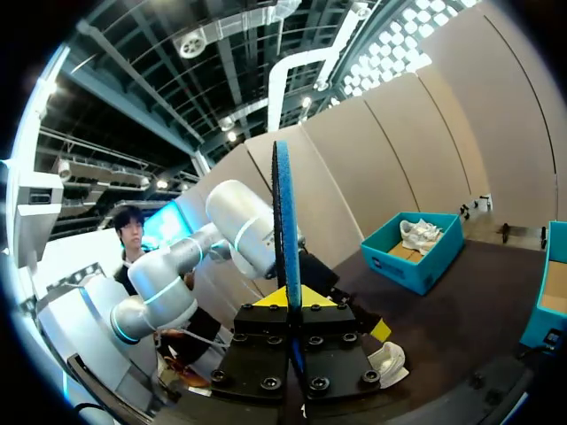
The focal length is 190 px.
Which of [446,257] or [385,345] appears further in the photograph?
[446,257]

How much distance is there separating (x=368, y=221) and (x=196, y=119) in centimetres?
555.3

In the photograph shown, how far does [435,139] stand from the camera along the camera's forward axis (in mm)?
1547

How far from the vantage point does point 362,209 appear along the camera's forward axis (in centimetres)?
204.4

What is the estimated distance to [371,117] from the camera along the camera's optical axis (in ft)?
5.72

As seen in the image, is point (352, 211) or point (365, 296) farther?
point (352, 211)

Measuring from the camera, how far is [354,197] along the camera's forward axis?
203.0 cm

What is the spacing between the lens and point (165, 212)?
1632 millimetres

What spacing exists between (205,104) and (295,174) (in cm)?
460.3

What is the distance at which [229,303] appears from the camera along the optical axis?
195.2 centimetres

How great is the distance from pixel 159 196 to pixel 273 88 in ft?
16.98

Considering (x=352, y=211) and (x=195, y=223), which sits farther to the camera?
(x=352, y=211)

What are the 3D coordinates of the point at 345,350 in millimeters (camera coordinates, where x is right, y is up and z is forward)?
(21, -55, 62)

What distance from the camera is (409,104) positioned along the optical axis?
1.52m

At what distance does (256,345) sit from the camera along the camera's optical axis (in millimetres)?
66

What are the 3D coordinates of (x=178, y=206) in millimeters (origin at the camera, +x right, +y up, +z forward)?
(-1276, 121, 1745)

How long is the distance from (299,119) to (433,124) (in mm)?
5554

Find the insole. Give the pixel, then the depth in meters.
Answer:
(286, 221), 0.091 meters
